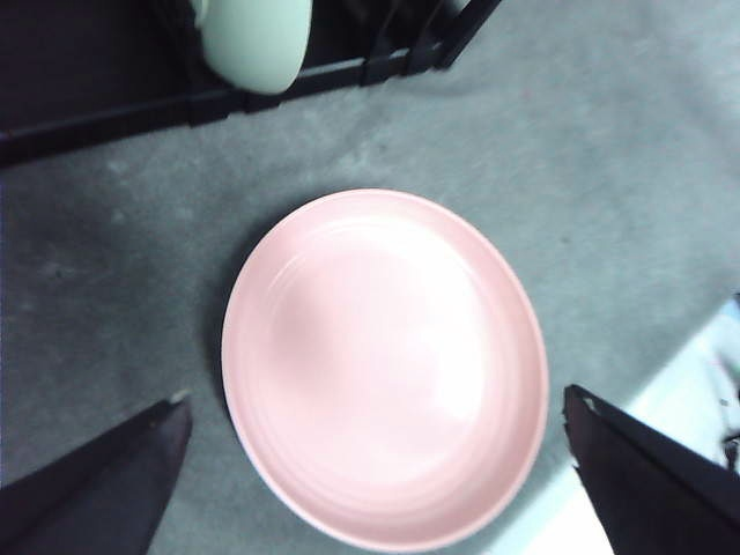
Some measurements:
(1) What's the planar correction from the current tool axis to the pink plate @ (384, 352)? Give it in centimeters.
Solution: 0.3 centimeters to the right / 8.4 centimeters down
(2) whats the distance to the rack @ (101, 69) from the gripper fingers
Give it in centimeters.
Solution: 28.7 centimeters
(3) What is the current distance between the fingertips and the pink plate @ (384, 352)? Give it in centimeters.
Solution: 19.9 centimeters
